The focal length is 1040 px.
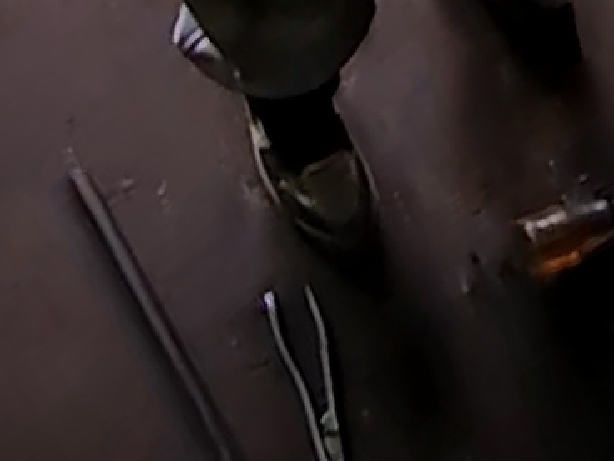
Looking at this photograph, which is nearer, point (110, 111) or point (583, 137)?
point (583, 137)

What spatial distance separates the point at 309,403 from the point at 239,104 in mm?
359

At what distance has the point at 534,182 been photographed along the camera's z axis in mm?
1153

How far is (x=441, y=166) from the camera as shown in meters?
1.176

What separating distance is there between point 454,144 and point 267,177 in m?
0.217

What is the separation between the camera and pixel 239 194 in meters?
1.197

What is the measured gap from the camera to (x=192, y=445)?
1.354 m

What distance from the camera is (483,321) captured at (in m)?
1.131

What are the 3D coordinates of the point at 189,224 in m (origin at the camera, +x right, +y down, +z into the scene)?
(-0.132, -0.007, 1.193)

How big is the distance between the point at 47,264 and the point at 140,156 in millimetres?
163

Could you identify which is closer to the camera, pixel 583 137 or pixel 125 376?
pixel 583 137

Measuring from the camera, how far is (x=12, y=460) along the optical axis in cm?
112.7

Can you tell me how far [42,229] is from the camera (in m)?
1.246

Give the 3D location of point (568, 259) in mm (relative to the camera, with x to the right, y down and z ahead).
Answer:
(276, 31, 1079)

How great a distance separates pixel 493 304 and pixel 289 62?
0.365 meters

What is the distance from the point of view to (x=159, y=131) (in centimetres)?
123.8

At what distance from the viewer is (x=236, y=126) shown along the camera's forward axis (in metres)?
1.224

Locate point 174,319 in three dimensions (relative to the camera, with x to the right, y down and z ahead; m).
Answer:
(-0.145, 0.098, 1.161)

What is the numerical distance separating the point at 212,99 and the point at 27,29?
0.235 metres

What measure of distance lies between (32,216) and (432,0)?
0.535m
